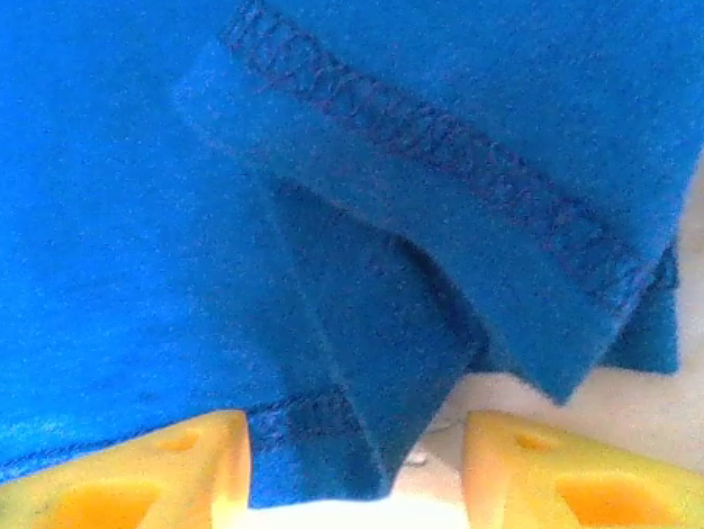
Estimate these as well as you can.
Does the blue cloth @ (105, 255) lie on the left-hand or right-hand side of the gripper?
Left
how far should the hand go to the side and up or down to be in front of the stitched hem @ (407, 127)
Right 0.6 centimeters, up 4.9 centimeters
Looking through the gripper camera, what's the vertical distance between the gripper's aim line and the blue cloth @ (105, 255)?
Up 1.8 centimeters
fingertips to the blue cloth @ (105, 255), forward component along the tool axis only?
Approx. 2.6 centimeters
